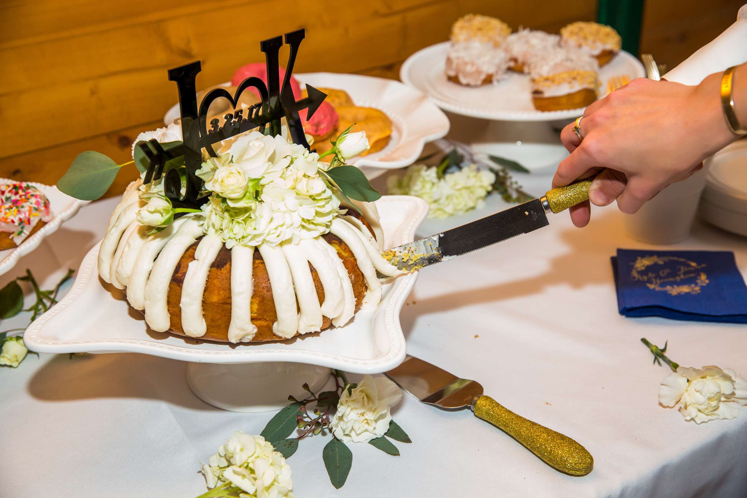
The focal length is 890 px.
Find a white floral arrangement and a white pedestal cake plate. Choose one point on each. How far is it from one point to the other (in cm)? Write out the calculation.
White floral arrangement: at (261, 190), depth ≈ 69.7 cm
White pedestal cake plate: at (239, 363), depth ≈ 75.1 cm
Offset across the image ≈ 14.5 cm
Depth offset = 75.1 - 69.7 = 5.4 cm
Total distance = √(offset across the image² + depth offset²) = √(14.5² + 5.4²) = 15.5 cm
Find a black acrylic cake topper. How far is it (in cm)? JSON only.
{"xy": [233, 122], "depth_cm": 71.4}
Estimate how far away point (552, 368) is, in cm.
82.9
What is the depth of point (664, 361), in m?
0.815
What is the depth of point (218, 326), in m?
0.715
